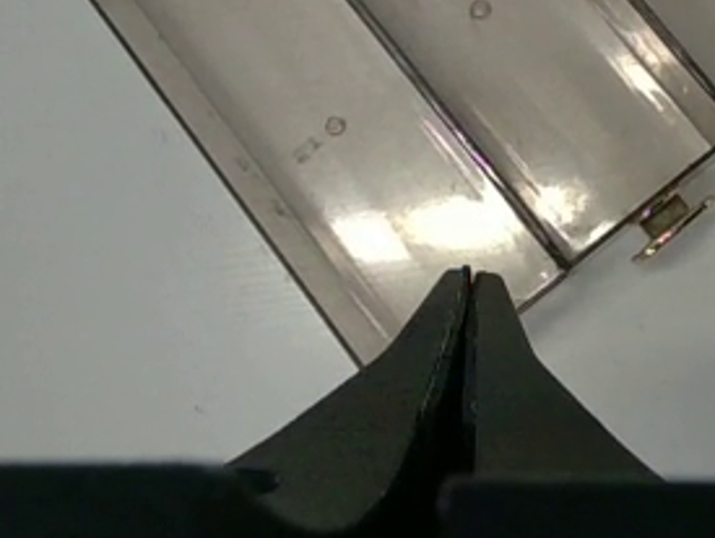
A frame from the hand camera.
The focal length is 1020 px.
In this picture, how far from the camera is the surface at (703, 315), in centimetres?
About 39.7 centimetres

In this picture, how far from the camera is the surface at (313, 201), in centimetres?
About 43.3 centimetres

In this picture, how far from the camera is the surface at (510, 53), in centimetres?
About 41.7 centimetres

In this picture, how far from the camera is the surface at (266, 37), in centimetres?
About 43.9 centimetres

In this picture, how far from the camera is the surface at (393, 263), in centimetres?
About 42.4 centimetres

In this picture, how far from the camera is the surface at (713, 14), in centimetres?
About 39.8 centimetres

From the viewpoint of this shot, is the surface at (118, 214) under 29 centimetres away? True or false?
False

dist the surface at (510, 53) to the surface at (313, 201), in centimetres?
About 10.3 centimetres

